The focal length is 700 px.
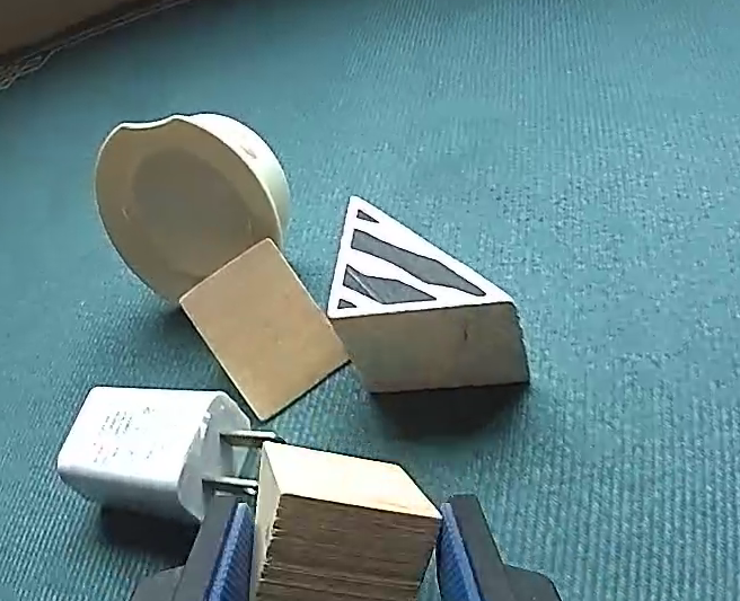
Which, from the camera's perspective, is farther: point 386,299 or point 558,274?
point 558,274

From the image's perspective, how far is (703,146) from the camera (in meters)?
0.196

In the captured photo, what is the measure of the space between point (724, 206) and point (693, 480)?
3.36 inches

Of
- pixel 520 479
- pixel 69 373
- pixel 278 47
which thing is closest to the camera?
pixel 520 479

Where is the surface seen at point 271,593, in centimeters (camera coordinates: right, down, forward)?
(-1.5, 4.6, 10.2)

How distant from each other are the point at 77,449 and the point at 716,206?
0.185 meters

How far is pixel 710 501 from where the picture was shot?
12.8 centimetres

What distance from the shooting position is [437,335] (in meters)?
0.152

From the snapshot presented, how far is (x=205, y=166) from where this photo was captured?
0.186m

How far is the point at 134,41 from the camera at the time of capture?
420mm

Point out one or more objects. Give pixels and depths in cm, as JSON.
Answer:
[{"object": "pale wooden block", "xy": [342, 551], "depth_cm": 10.3}]

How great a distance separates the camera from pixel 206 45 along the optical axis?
1.205ft

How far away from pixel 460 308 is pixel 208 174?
0.085 m

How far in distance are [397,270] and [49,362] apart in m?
0.139

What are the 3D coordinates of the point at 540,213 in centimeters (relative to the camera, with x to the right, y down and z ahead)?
(5.0, -2.5, 19.8)

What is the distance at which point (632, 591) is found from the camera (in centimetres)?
12.2

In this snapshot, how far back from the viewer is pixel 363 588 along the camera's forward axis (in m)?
0.105

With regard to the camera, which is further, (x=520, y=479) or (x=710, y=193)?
(x=710, y=193)
